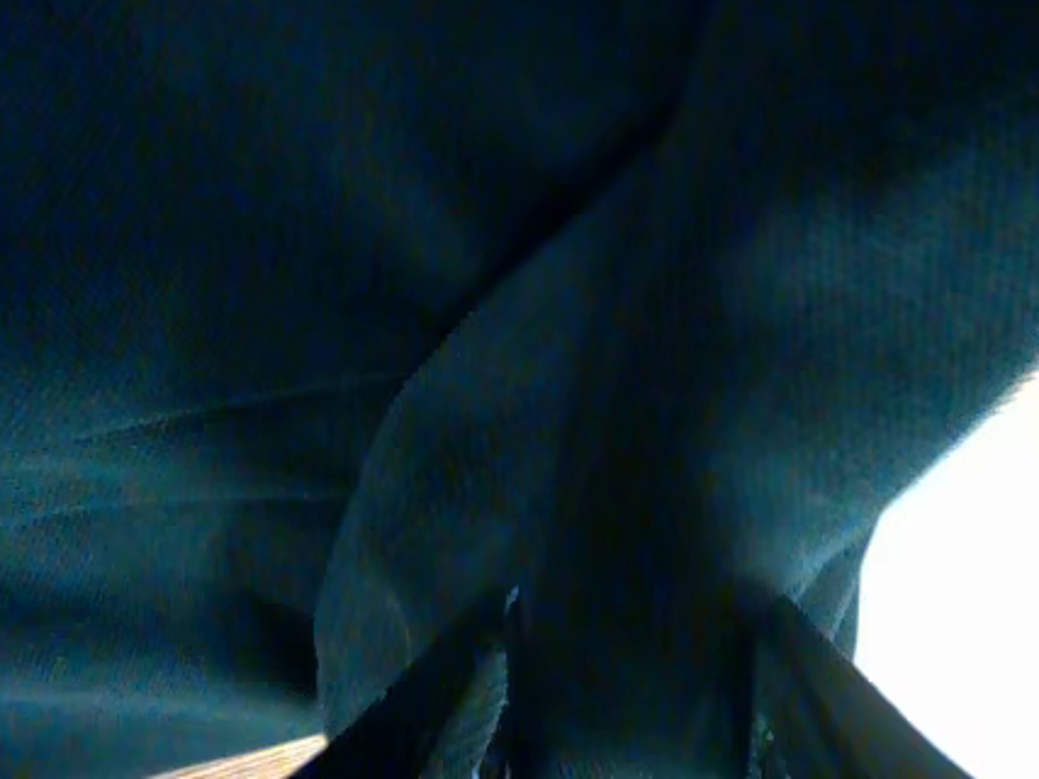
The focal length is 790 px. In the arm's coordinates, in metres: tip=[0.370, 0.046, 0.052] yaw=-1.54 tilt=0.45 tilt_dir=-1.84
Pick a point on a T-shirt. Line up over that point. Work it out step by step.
T-shirt: pixel (470, 247)
Going straight down, the gripper lands at: (524, 438)
Offset right in the picture ~ -0.001 m
Offset up in the picture ~ 0.025 m
Picture right, in the arm's axes = (cos(yaw), sin(yaw)) = (cos(-1.54), sin(-1.54)) = (0.031, -1.000)
Picture up, in the arm's axes = (-sin(yaw), cos(yaw)) = (1.000, 0.031)
Move = offset right * picture right + offset up * picture up = -0.001 * (0.031, -1.000) + 0.025 * (1.000, 0.031) = (0.025, 0.002) m
Goal = tip + move = (0.370, 0.046) + (0.025, 0.002) = (0.395, 0.048) m
Length of the move = sqrt(0.025**2 + 0.002**2) = 0.025 m
Lined up to begin with (within 0.02 m)? 0.025 >= 0.02, so no
